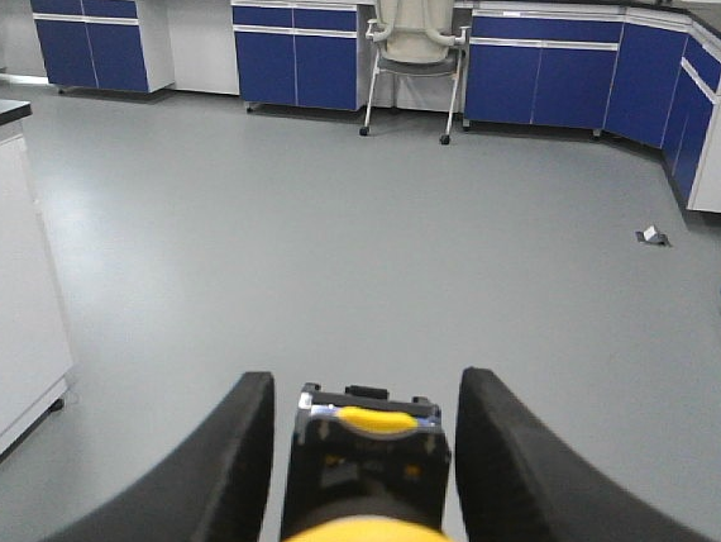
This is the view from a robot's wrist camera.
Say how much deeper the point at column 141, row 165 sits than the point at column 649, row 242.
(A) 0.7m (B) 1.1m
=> A
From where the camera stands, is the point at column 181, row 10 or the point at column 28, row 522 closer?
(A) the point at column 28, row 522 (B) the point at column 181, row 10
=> A
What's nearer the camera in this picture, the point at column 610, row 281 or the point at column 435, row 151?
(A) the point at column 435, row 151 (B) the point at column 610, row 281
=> B
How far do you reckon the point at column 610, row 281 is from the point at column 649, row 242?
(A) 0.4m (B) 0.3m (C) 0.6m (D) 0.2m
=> A
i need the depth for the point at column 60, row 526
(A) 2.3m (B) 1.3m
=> B
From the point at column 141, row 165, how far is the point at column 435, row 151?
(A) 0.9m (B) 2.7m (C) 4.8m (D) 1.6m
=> D
